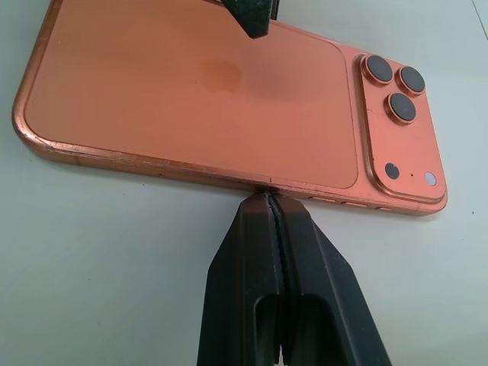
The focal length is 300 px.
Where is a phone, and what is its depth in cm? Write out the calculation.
Location: (351, 103)
Edges: (28, 65), (433, 126)
Span in the image = √((433 - 28)² + (126 - 65)²) = 410 px
Physical span ≈ 14.9 cm
Distance = focal length × physical span / span in the image = 300 × 14.9 / 410 = 10.9 cm
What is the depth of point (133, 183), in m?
0.092
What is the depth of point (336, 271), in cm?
6.2
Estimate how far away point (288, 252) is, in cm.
6.4
